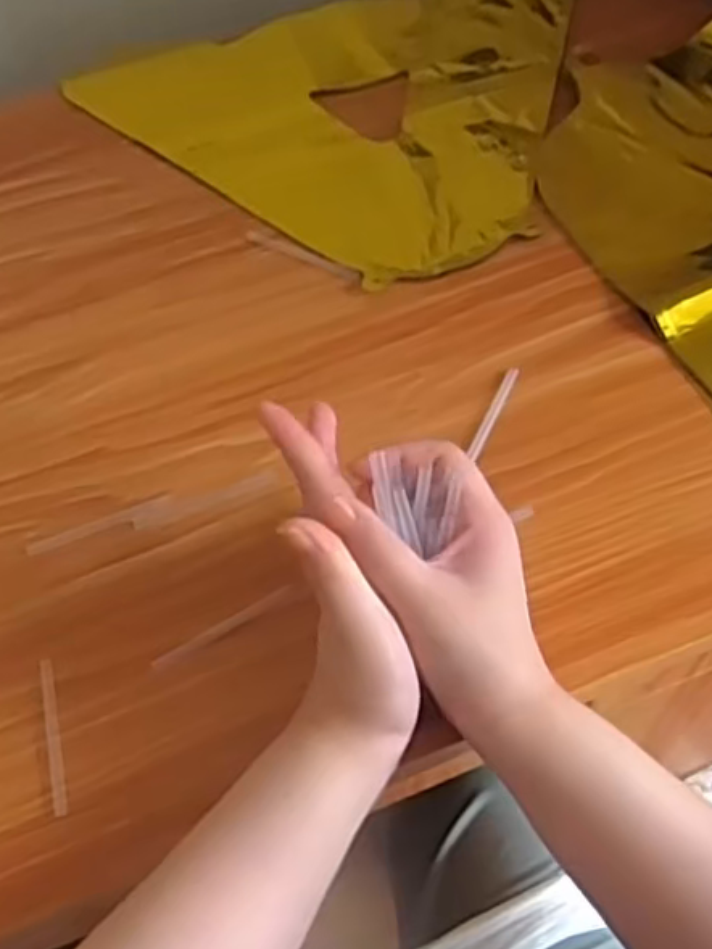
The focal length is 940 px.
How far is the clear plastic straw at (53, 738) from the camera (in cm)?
45.5
